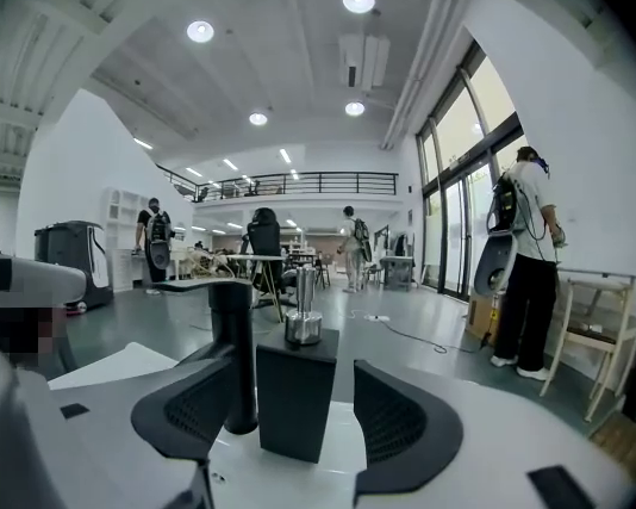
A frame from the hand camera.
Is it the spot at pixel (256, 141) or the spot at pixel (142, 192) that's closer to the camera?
spot at pixel (142, 192)

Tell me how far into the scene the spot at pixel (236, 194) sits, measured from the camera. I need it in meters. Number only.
6.17

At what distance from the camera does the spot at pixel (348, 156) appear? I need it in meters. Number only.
5.84

